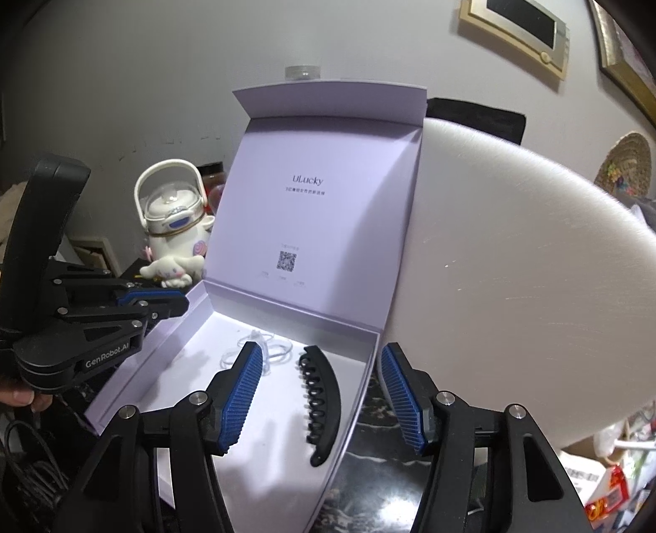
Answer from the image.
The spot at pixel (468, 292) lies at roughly 14.1 cm from the camera.
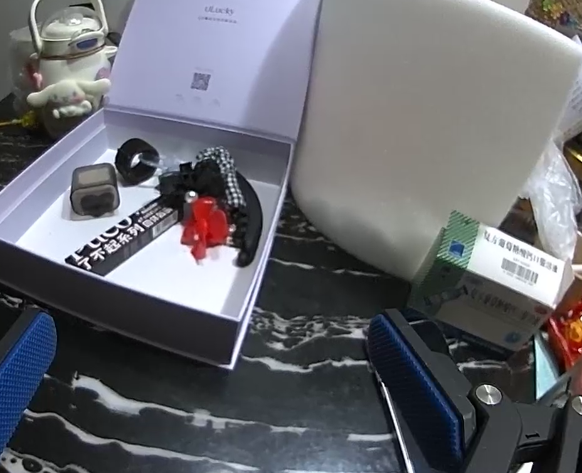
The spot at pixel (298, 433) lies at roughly 23.1 cm from the camera.
